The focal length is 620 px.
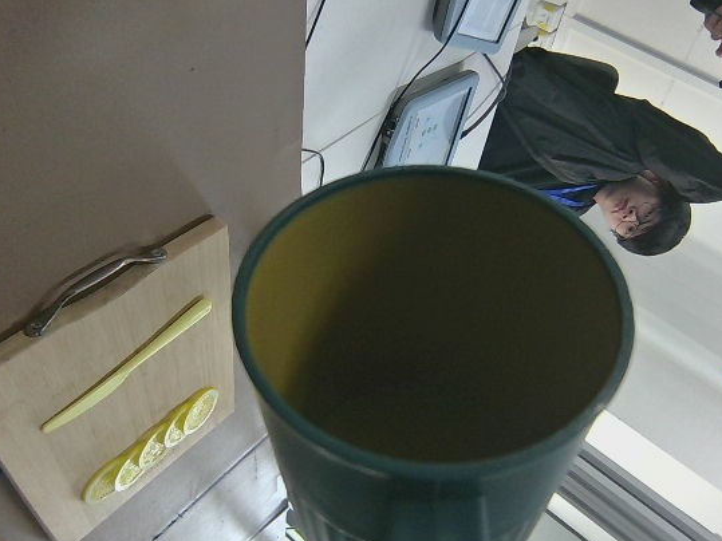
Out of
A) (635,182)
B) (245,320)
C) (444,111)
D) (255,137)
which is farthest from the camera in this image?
(635,182)

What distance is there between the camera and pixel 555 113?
1.551m

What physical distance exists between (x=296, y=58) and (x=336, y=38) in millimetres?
223

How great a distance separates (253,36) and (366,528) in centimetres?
42.6

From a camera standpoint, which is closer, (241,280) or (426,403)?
(241,280)

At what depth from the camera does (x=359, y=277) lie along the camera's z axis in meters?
0.160

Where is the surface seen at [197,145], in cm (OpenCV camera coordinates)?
(-12.7, -9.7, 48.8)

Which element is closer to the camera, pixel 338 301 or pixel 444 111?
pixel 338 301

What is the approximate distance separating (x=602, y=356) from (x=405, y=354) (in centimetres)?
6.4

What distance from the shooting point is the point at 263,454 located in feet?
3.346

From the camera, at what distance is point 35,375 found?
467 mm

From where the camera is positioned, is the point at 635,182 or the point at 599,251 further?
the point at 635,182

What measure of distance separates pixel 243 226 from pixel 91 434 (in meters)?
0.234

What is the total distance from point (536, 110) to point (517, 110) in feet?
0.156

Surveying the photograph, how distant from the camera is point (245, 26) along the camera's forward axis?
458mm

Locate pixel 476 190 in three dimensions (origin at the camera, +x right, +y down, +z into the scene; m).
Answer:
(0.026, -0.018, 0.143)

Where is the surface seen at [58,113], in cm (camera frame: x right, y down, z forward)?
(-18.1, -9.4, 37.8)

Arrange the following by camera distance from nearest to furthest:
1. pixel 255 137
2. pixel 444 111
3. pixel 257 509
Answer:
pixel 255 137 → pixel 444 111 → pixel 257 509

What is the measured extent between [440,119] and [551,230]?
0.914m

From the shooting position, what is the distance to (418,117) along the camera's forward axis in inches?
37.44

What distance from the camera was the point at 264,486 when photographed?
3.706 ft

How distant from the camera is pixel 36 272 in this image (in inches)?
17.07

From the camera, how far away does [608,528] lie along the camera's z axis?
1.848ft
